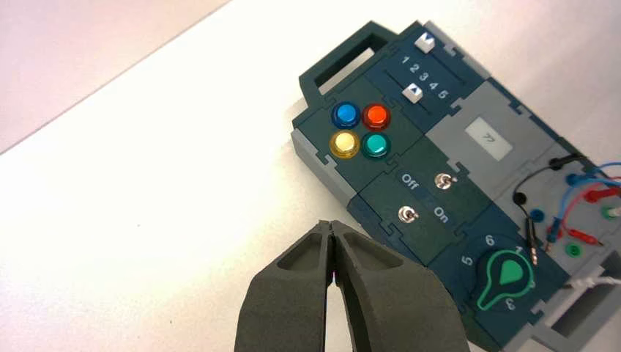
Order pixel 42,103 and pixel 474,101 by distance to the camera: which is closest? In the comparison between pixel 42,103 and pixel 474,101, the closer to the camera is pixel 474,101.
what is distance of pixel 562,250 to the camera From the viewpoint of this photo, pixel 562,250 is 0.312 m away.
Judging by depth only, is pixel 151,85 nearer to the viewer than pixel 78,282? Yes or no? No.
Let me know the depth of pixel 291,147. The camera sees pixel 291,147 at a depth of 0.441 m.
